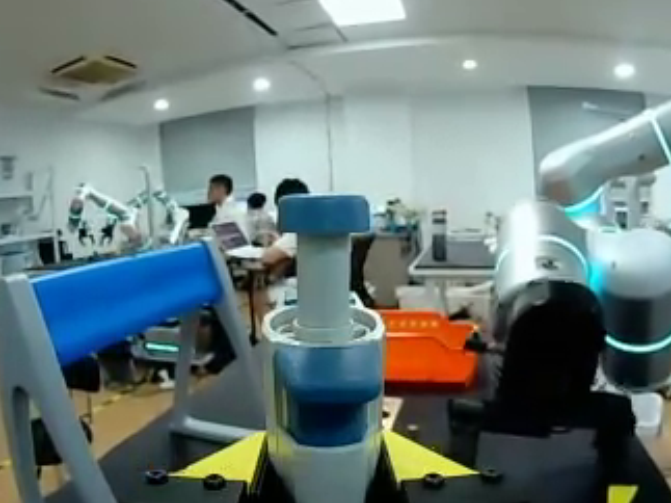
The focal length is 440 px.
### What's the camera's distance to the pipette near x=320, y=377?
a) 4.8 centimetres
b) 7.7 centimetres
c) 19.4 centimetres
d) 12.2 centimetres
b

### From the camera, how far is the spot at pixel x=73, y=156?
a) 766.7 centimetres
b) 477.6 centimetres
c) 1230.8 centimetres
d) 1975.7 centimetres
b

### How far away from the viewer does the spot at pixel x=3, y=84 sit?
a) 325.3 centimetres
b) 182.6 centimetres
a

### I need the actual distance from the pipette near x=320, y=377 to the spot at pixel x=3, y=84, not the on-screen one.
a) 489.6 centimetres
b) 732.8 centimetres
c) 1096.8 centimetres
a

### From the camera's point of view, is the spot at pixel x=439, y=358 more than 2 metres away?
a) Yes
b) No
b

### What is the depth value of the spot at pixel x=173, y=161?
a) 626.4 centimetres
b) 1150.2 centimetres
a

